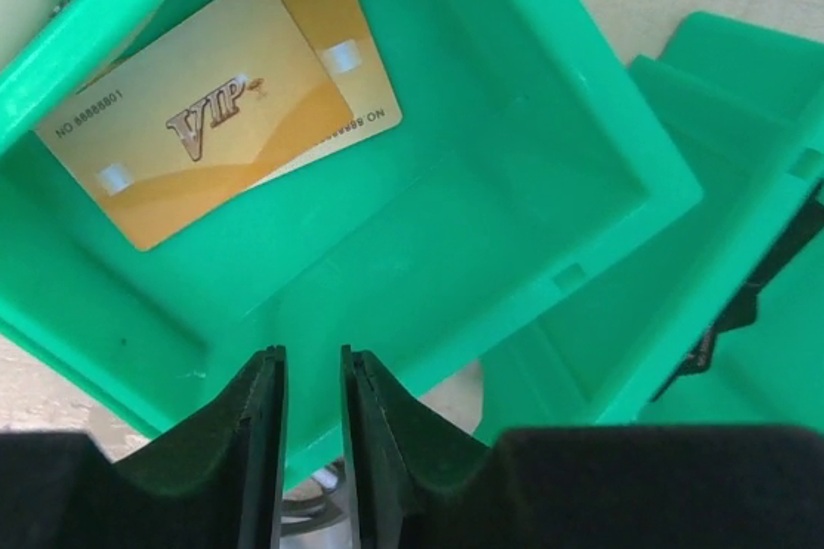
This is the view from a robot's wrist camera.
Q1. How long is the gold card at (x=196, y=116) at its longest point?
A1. 8.5 cm

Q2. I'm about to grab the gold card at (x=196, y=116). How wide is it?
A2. 5.3 cm

